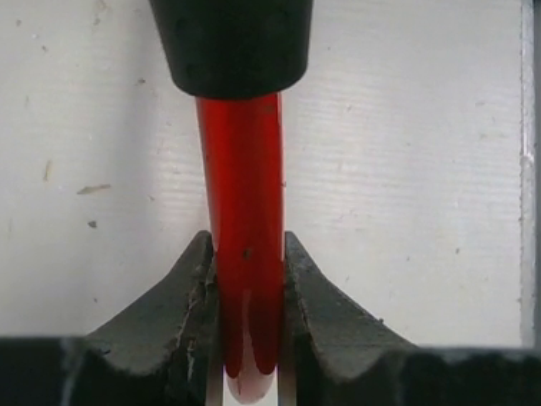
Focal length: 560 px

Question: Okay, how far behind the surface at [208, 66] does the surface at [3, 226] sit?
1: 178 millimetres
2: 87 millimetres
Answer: 1

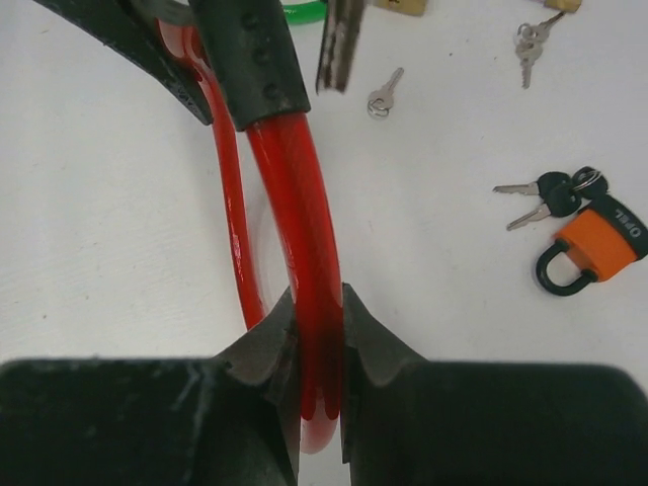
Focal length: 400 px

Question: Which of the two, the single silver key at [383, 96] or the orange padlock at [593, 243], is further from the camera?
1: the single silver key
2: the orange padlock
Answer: 1

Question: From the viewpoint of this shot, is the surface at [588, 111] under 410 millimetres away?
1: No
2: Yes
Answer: 2

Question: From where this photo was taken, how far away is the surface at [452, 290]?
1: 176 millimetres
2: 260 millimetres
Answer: 2

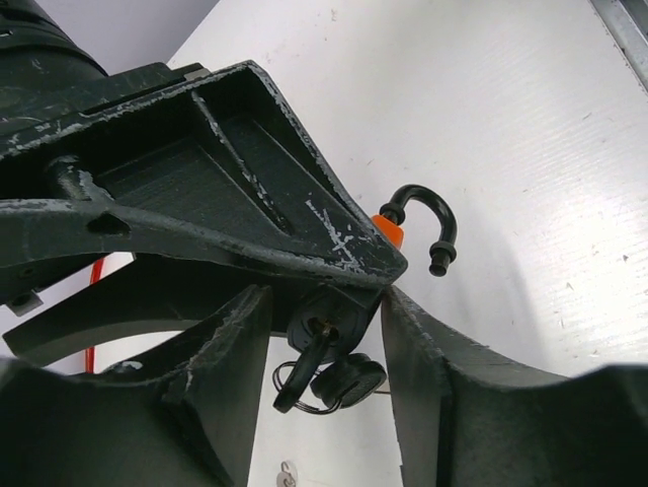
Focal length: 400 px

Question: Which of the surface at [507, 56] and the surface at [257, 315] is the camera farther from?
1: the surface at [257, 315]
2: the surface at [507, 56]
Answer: 2

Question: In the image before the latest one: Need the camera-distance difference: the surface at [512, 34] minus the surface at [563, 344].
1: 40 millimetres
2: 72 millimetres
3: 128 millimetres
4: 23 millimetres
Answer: 2

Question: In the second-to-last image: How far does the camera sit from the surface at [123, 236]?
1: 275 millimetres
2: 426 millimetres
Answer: 1

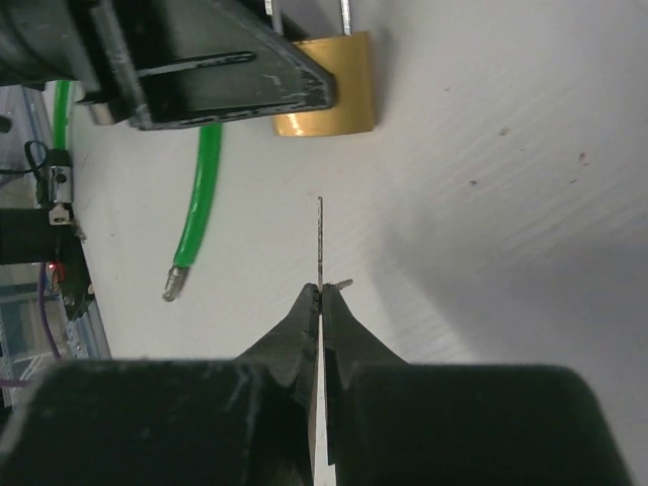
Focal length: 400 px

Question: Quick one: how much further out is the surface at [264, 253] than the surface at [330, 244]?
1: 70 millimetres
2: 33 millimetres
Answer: 2

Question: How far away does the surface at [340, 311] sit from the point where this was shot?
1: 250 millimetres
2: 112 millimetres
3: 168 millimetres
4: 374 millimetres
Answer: 2

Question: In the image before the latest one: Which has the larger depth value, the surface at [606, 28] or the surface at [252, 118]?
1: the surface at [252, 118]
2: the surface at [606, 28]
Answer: 2

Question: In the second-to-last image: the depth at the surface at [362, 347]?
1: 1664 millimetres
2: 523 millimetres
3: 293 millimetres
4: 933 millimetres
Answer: 3

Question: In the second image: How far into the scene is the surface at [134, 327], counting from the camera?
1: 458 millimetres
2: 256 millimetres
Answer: 2

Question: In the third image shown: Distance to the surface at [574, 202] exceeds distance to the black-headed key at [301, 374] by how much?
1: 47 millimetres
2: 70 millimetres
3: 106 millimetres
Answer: 3

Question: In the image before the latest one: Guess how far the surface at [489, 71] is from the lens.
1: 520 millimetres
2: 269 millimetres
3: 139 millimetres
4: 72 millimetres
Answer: 2

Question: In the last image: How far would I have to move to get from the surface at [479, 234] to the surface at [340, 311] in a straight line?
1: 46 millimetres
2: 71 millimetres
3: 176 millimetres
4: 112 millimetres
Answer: 2

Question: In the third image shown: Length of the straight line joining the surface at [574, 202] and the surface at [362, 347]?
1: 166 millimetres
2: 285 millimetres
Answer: 1

